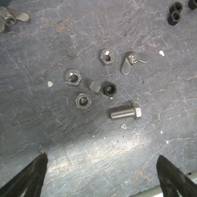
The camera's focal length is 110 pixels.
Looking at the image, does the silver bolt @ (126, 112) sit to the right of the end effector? Yes.
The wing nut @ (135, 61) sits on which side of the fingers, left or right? right
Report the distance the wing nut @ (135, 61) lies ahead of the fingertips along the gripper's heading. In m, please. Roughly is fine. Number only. 0.14
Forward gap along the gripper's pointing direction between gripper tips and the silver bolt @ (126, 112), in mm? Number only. 93
